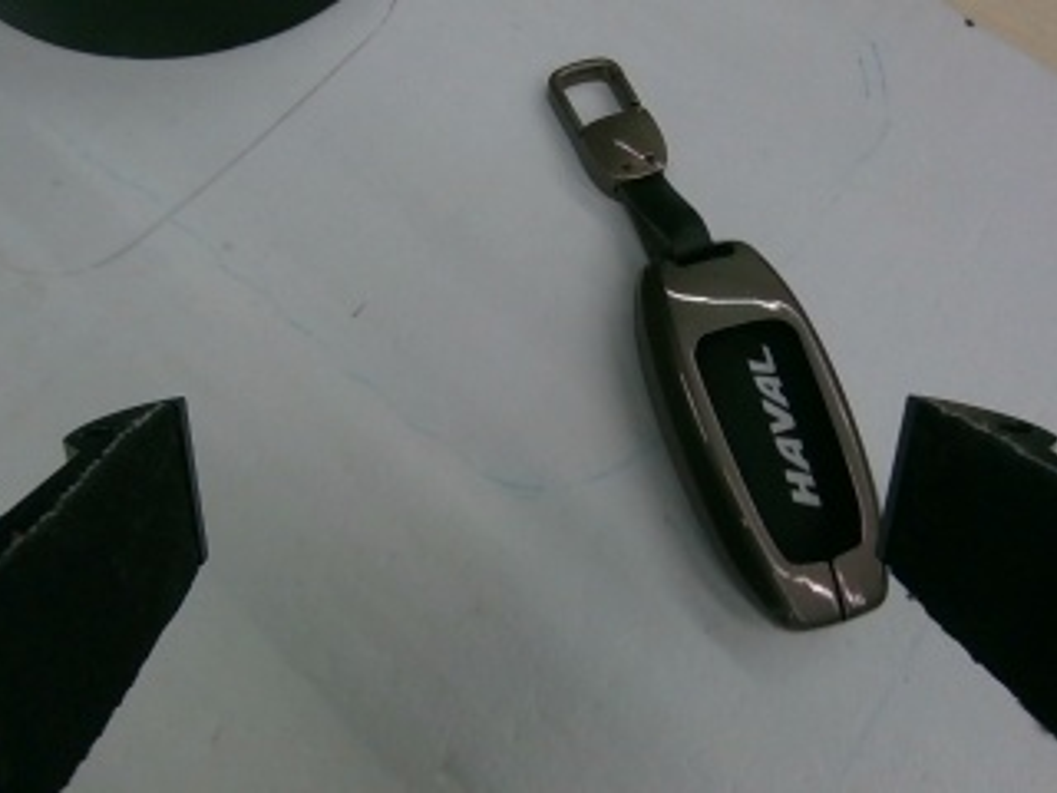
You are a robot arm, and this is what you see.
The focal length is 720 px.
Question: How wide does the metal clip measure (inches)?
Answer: 0.8 in

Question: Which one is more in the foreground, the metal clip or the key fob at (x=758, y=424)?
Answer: The key fob

